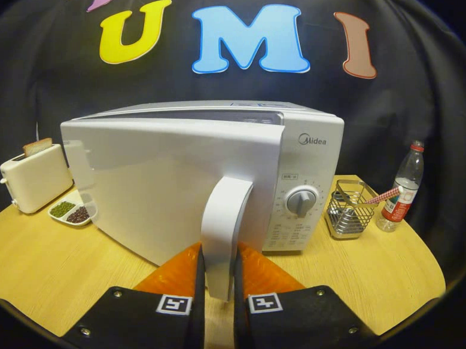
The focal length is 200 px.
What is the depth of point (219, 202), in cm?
11.0
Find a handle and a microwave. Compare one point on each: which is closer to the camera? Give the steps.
Handle: pixel (223, 226), depth ≈ 10.5 cm
Microwave: pixel (304, 184), depth ≈ 20.7 cm
Depths: 10.5 < 20.7
Closer: handle
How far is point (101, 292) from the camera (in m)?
0.19
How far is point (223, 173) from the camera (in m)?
0.12
